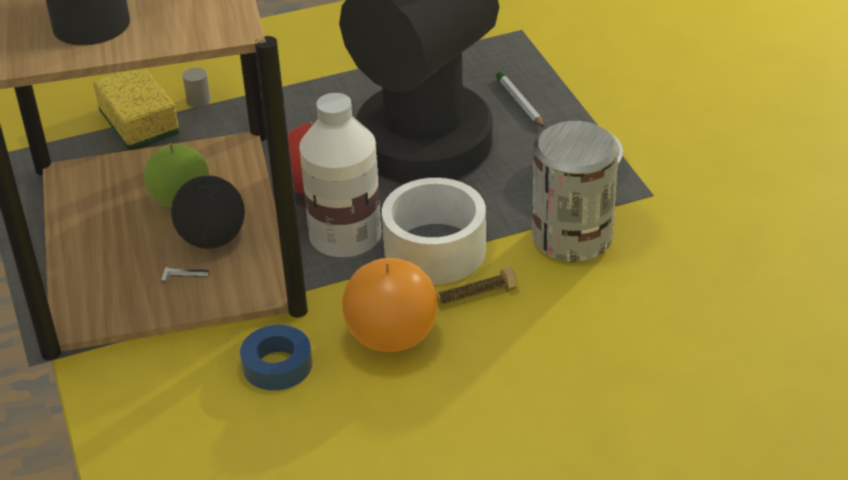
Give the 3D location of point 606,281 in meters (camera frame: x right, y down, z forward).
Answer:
(0.163, 0.037, 1.342)

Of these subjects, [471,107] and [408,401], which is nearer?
[408,401]

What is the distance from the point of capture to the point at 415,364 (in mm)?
1272

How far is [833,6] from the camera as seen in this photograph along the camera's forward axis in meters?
1.67

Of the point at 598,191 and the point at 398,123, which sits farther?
the point at 398,123

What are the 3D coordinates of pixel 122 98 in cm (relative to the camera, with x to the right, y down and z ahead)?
(-30.4, -14.3, 151.6)

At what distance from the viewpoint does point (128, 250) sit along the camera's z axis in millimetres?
1383

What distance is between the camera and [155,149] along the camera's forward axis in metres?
1.50

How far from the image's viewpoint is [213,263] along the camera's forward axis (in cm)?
136.5

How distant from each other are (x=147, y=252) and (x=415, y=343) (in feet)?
0.93

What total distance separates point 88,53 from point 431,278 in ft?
1.23

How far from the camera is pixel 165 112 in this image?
4.940 feet

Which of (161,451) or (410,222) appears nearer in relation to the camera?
(161,451)

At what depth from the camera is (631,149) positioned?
4.880ft

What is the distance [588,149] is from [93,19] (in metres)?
0.44

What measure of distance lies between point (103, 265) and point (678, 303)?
0.52 metres

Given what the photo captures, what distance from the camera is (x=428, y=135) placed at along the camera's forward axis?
144.8 cm
